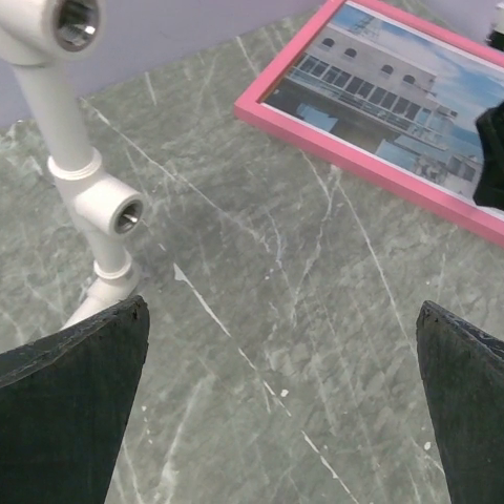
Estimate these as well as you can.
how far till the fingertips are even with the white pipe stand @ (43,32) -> 113 millimetres.
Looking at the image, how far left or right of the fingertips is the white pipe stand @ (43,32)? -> Left: 105 millimetres.
